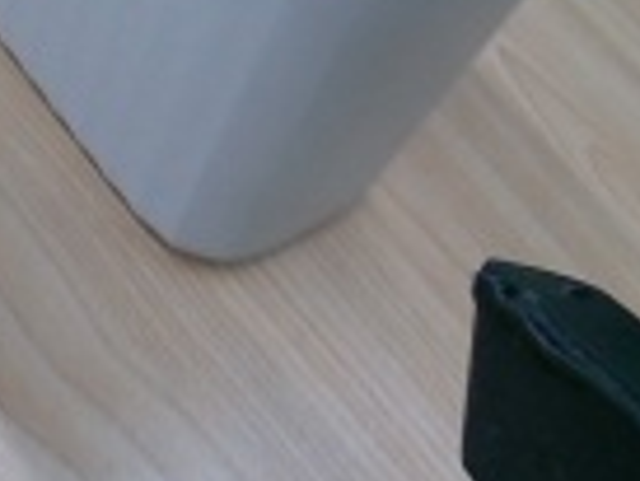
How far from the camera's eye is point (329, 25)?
17.0 cm

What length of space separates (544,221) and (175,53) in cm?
12.8

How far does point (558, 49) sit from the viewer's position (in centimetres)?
32.5

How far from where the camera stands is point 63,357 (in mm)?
205

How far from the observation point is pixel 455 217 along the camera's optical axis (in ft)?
0.883

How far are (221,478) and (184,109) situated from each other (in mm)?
74

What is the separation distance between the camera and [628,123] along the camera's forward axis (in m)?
0.317

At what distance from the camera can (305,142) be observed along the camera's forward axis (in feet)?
0.647

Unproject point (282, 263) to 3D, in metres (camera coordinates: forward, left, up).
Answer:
(0.240, 0.010, -0.005)

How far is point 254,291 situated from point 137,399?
0.132ft

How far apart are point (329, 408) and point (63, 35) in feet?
0.327

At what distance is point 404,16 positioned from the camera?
0.567 ft

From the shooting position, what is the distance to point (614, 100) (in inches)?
12.62

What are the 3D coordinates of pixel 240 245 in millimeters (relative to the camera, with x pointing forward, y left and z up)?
(224, 18, -1)

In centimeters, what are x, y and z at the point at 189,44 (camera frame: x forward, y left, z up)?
(18.6, 2.4, 3.6)

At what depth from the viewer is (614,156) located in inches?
12.07
